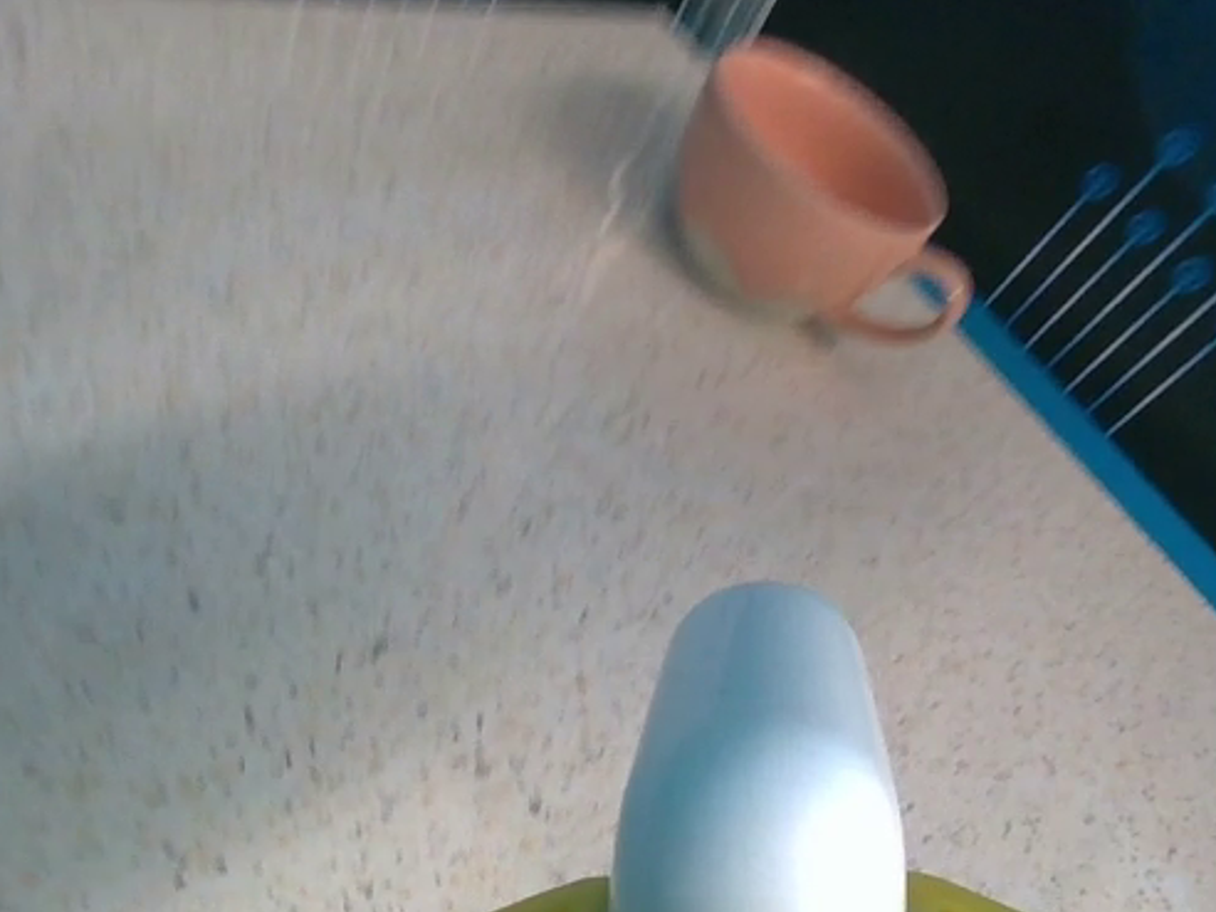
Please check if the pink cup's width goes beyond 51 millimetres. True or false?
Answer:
True.
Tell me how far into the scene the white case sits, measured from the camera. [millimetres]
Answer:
66
